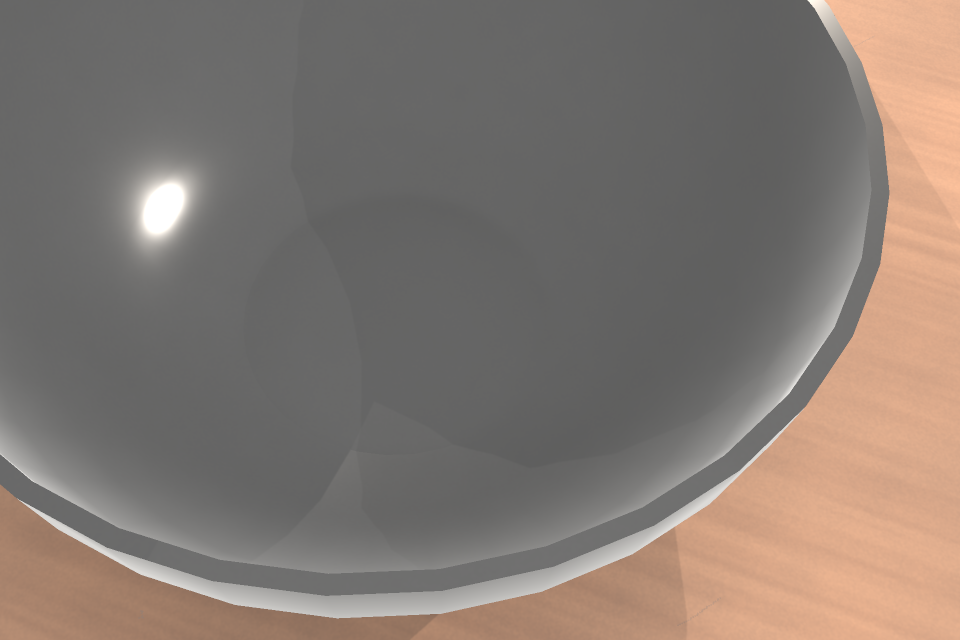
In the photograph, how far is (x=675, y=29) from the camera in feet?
0.786

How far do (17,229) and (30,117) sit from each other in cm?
2.5

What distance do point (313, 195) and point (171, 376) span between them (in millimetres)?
59

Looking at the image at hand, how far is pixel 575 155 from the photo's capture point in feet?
0.852

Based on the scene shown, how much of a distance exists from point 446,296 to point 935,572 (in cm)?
12.0

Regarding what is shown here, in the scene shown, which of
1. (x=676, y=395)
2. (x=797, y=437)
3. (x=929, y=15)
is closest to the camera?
(x=676, y=395)

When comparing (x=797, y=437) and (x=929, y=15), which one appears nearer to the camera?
(x=797, y=437)

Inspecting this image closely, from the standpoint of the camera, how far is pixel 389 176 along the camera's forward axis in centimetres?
26.7

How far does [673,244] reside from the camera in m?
0.240

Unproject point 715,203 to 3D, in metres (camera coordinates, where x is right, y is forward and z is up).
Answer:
(0.051, 0.234, 0.025)

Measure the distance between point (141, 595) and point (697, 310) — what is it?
0.419 ft

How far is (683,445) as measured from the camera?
7.87 inches

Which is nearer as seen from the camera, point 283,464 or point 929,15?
point 283,464

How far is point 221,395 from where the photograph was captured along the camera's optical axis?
23.2 cm

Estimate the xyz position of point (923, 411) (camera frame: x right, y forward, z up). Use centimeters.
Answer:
(9.9, 24.1, -2.1)

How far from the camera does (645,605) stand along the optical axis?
216 millimetres

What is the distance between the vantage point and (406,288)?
25.1 centimetres

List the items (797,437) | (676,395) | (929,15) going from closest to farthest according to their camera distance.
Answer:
(676,395) → (797,437) → (929,15)

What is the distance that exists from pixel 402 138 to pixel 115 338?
8.7 cm

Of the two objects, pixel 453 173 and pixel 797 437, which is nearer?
pixel 797 437

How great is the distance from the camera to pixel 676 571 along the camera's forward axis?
0.220m

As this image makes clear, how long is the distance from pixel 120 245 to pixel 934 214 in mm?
197

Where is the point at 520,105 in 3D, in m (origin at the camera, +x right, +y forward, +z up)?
(0.010, 0.264, 0.053)
